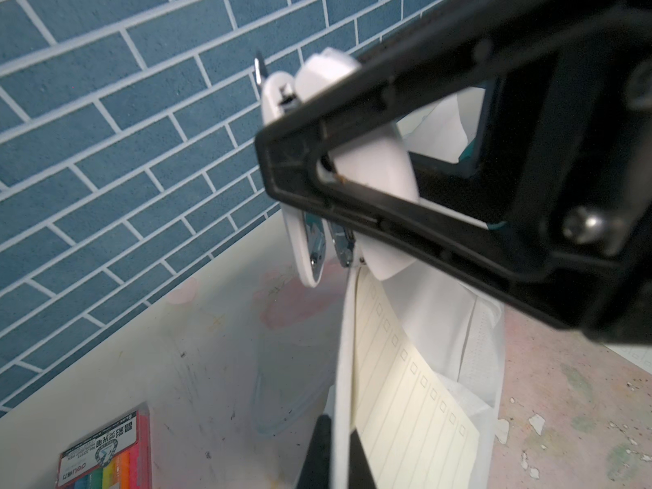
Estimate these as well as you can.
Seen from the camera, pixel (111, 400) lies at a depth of 14.2 in.
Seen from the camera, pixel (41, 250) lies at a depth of 12.9 in.
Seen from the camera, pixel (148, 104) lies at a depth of 13.5 in.
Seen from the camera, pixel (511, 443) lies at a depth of 9.7 in.
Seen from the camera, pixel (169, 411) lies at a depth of 13.2 in.
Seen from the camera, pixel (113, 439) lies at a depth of 12.3 in.
